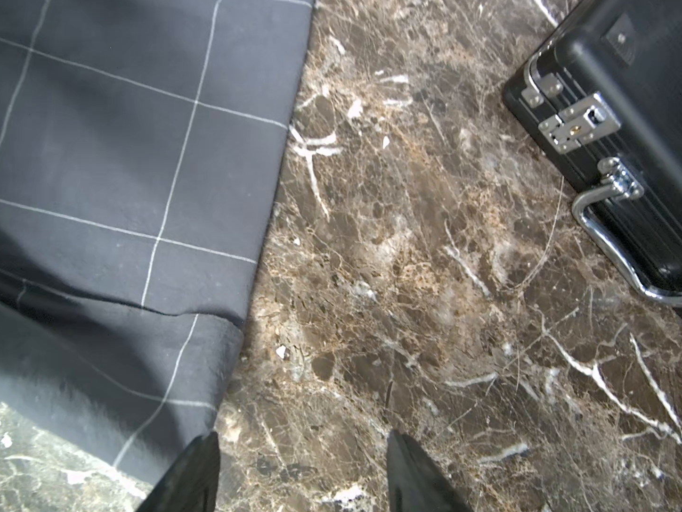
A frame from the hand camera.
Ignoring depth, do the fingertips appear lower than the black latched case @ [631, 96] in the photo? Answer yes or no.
Yes.

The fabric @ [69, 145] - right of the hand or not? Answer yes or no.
no

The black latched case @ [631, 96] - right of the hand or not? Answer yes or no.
yes

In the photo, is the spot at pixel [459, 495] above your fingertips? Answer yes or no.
No.

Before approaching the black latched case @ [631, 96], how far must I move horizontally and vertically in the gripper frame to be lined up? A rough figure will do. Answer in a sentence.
The alignment correction needed for the black latched case @ [631, 96] in the gripper's frame is 0.20 meters right and 0.09 meters up.

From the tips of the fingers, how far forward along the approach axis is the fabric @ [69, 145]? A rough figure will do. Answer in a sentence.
The along-axis distance from the fingertips to the fabric @ [69, 145] works out to 0.14 meters.

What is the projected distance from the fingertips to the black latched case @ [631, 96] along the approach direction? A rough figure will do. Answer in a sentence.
Moving straight along its axis, the tool tip reaches the level of the black latched case @ [631, 96] after 0.16 meters.

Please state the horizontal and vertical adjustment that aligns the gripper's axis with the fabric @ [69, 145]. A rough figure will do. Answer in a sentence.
To line the gripper up with the fabric @ [69, 145] in its own frame, it should move 0.14 meters left and 0.06 meters up.

